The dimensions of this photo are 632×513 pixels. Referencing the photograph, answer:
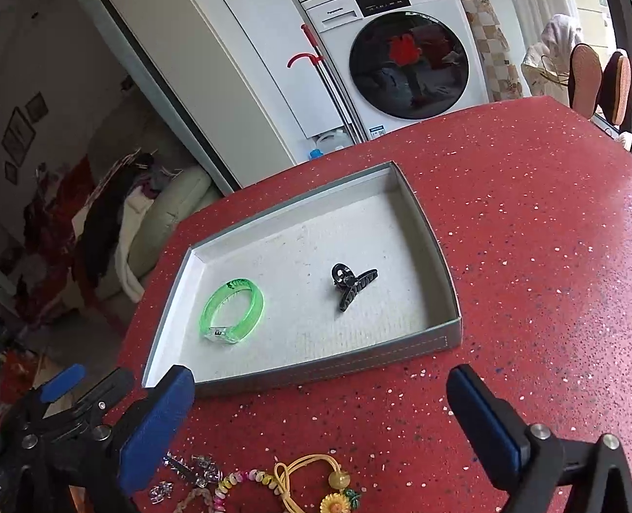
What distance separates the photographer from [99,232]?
3.229 feet

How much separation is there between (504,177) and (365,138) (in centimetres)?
106.9

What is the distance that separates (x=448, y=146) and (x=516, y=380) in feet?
1.00

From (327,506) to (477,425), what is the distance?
0.388 feet

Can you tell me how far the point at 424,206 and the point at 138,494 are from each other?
0.42m

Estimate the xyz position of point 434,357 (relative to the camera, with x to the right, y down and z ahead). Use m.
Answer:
(0.081, 0.067, 0.184)

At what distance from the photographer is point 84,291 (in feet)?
3.41

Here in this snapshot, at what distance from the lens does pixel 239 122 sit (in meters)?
0.99

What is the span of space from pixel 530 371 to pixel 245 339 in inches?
9.36

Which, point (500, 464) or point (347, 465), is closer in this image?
point (500, 464)

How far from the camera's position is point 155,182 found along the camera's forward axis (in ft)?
3.57

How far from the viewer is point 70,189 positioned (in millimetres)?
1706

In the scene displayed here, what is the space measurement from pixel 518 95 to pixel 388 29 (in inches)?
25.48

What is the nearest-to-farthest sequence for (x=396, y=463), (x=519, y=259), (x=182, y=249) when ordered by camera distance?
1. (x=396, y=463)
2. (x=519, y=259)
3. (x=182, y=249)

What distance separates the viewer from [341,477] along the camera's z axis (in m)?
0.14

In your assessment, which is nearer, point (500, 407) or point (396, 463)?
point (500, 407)

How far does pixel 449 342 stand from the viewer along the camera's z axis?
17.4 cm

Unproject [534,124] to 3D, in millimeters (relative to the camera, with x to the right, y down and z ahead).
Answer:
(300, -192, 304)

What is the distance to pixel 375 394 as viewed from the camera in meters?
0.18

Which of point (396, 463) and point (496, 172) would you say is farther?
point (496, 172)

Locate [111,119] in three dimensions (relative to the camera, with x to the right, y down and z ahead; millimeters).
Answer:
(-1176, -830, 1306)

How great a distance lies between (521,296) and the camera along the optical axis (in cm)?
18.0

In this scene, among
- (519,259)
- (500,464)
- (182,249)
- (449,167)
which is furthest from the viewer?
(182,249)
